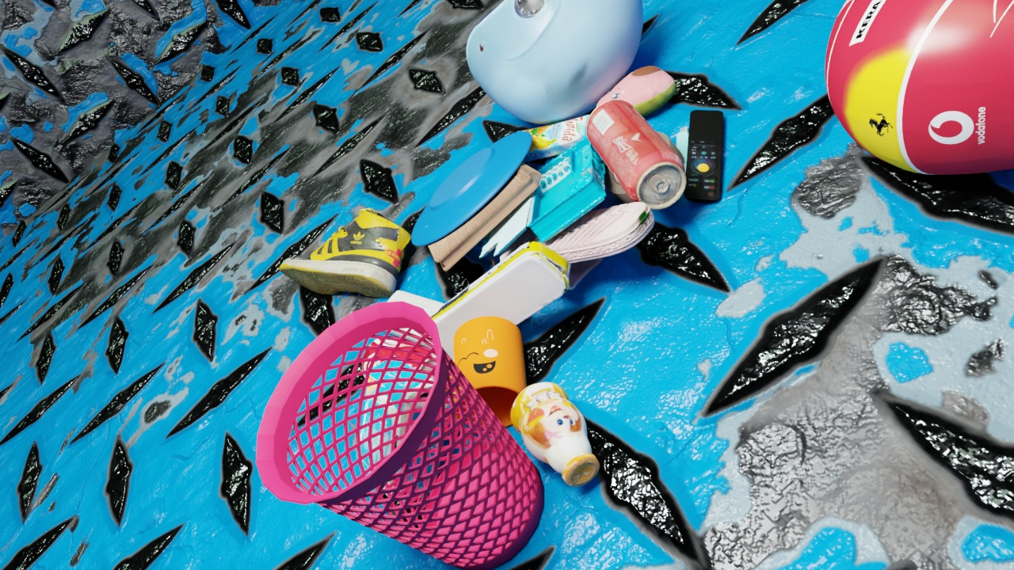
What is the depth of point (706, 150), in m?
0.855
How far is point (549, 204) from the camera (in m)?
0.886
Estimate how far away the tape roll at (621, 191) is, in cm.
88.7
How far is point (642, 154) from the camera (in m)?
0.796
